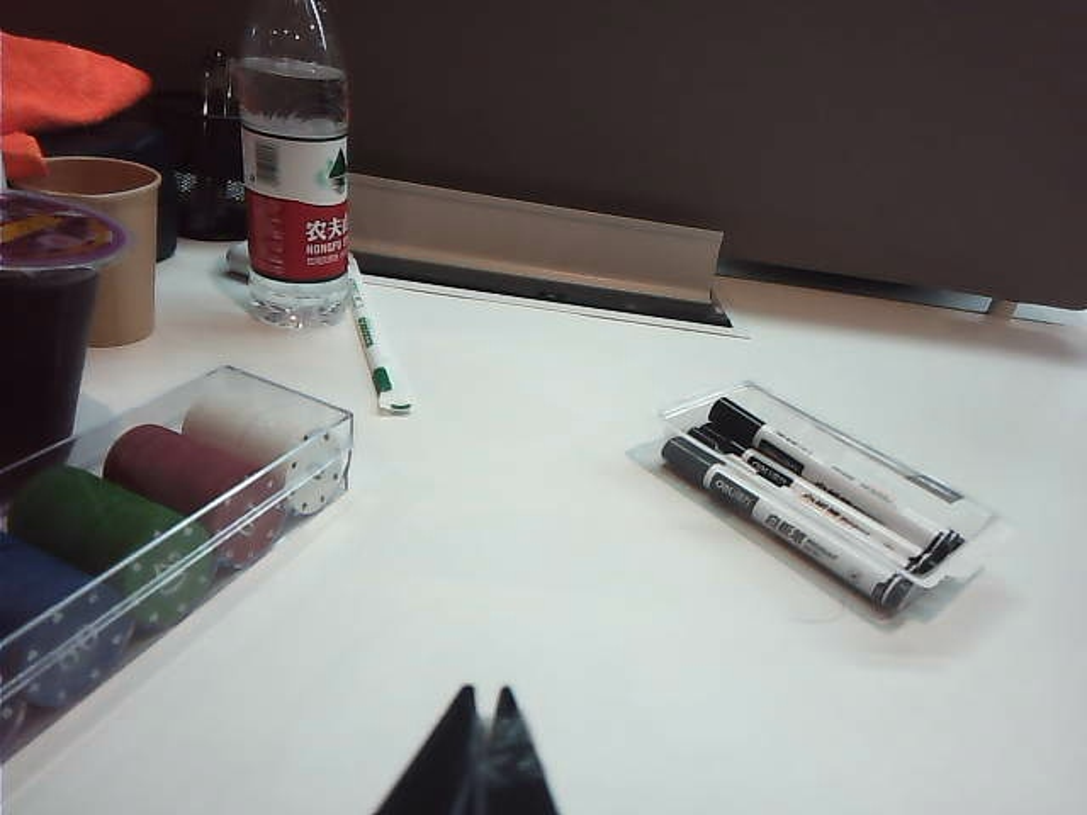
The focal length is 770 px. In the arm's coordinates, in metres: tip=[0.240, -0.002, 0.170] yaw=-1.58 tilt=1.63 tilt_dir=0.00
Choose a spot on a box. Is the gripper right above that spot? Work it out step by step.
Box: pixel (148, 510)
Spot straight below the gripper: below the image
Gap right in the image ~ -0.131 m
Gap up in the image ~ 0.169 m
Image right, in the arm's axes = (cos(yaw), sin(yaw)) = (cos(-1.58), sin(-1.58)) = (-0.009, -1.000)
Image up, in the arm's axes = (-sin(yaw), cos(yaw)) = (1.000, -0.009)
Move = gap right * image right + gap up * image up = -0.131 * (-0.009, -1.000) + 0.169 * (1.000, -0.009) = (0.170, 0.129) m
New position = tip + move = (0.240, -0.002) + (0.170, 0.129) = (0.410, 0.127) m
Length of the move = sqrt(0.170**2 + 0.129**2) = 0.213 m
Lined up (within 0.02 m)? 0.213 >= 0.02, so no
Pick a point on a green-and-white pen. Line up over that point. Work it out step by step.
Green-and-white pen: pixel (394, 399)
Spot straight below the gripper: below the image
Gap right in the image ~ -0.073 m
Gap up in the image ~ 0.331 m
Image right, in the arm's axes = (cos(yaw), sin(yaw)) = (cos(-1.58), sin(-1.58)) = (-0.009, -1.000)
Image up, in the arm's axes = (-sin(yaw), cos(yaw)) = (1.000, -0.009)
Move = gap right * image right + gap up * image up = -0.073 * (-0.009, -1.000) + 0.331 * (1.000, -0.009) = (0.332, 0.070) m
New position = tip + move = (0.240, -0.002) + (0.332, 0.070) = (0.572, 0.068) m
Length of the move = sqrt(0.332**2 + 0.070**2) = 0.339 m
Lined up before the move (within 0.02 m)? 0.339 >= 0.02, so no
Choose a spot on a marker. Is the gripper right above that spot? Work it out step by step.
Marker: pixel (778, 513)
Spot straight below the gripper: below the image
Gap right in the image ~ 0.133 m
Gap up in the image ~ 0.256 m
Image right, in the arm's axes = (cos(yaw), sin(yaw)) = (cos(-1.58), sin(-1.58)) = (-0.009, -1.000)
Image up, in the arm's axes = (-sin(yaw), cos(yaw)) = (1.000, -0.009)
Move = gap right * image right + gap up * image up = 0.133 * (-0.009, -1.000) + 0.256 * (1.000, -0.009) = (0.255, -0.135) m
New position = tip + move = (0.240, -0.002) + (0.255, -0.135) = (0.495, -0.137) m
Length of the move = sqrt(0.255**2 + (-0.135)**2) = 0.289 m
Lined up (within 0.02 m)? 0.289 >= 0.02, so no
